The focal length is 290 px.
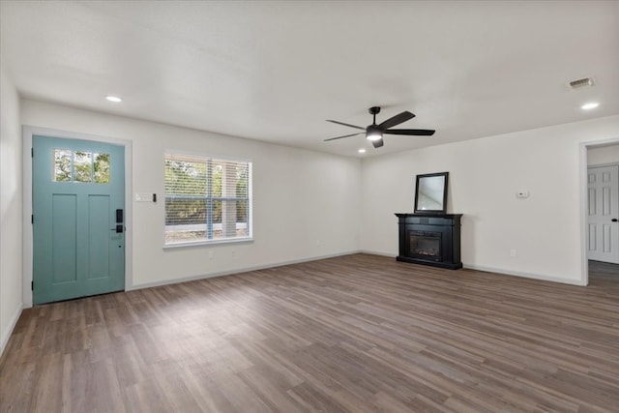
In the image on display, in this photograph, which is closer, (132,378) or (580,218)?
(132,378)

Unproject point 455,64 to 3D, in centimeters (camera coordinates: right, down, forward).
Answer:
(139, -136, 273)

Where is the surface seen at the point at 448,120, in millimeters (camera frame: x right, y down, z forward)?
(2170, -1346, 4473)

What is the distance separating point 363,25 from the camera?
216cm

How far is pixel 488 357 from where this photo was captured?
2.36 m

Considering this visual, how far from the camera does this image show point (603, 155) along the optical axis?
593 cm

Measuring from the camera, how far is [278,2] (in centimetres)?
191

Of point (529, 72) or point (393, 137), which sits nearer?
point (529, 72)

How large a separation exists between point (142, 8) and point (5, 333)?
306 cm

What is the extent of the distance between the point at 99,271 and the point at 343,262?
4500 millimetres

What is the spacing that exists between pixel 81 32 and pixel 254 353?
2.93m

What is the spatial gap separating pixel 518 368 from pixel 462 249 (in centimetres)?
400

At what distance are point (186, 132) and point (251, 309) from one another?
3210 mm

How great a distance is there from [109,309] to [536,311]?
5135 millimetres

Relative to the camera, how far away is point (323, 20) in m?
2.10

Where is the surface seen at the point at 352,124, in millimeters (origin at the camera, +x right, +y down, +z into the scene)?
(702, -1341, 4668)

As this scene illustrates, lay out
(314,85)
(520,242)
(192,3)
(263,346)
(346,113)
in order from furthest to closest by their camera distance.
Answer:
(520,242), (346,113), (314,85), (263,346), (192,3)

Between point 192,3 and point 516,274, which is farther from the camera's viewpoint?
point 516,274

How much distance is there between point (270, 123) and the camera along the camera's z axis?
4594mm

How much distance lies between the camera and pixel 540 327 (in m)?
2.93

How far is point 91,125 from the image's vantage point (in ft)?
13.2

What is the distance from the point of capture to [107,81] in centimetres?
306

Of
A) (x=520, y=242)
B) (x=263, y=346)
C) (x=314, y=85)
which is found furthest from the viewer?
(x=520, y=242)
